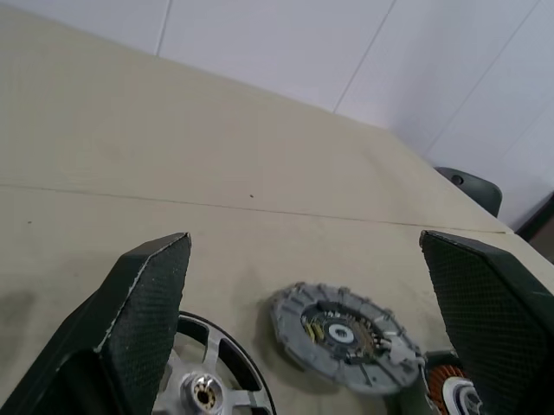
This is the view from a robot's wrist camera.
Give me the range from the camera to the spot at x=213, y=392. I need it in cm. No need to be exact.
14 cm.
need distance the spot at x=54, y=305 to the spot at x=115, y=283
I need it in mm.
121 mm.
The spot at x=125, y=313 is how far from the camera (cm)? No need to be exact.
6 cm.
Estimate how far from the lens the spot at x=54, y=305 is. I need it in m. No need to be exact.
0.16 m.
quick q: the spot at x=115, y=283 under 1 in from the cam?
No.
